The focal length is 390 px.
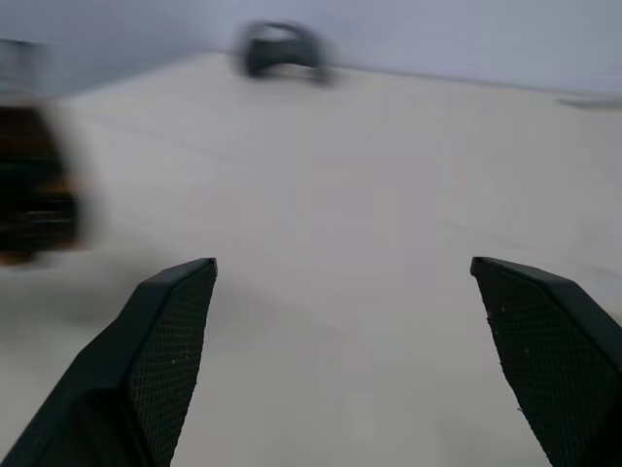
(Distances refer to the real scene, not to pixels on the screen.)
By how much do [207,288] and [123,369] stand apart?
1.47 inches

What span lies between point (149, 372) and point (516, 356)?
0.245 ft

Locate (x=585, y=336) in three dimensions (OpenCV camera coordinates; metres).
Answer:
(0.046, 0.017, 0.062)

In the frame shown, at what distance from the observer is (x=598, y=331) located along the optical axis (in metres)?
0.063

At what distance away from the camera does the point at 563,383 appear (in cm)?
6.8

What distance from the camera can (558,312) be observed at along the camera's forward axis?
69mm

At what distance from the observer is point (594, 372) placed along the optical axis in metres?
0.060

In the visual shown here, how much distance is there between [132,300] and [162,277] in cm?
1.0

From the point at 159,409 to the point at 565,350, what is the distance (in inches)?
2.84

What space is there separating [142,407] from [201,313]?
3.0 centimetres

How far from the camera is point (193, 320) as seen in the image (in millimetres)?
83

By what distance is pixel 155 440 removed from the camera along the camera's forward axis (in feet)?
0.209

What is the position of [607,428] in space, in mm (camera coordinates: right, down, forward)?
(51, 32, 64)

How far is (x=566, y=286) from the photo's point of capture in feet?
0.239

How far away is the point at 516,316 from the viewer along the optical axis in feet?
0.271

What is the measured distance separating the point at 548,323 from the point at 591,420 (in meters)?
0.017

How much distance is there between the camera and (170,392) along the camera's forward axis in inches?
2.75

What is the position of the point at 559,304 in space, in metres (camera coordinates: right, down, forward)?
(0.046, 0.012, 0.069)
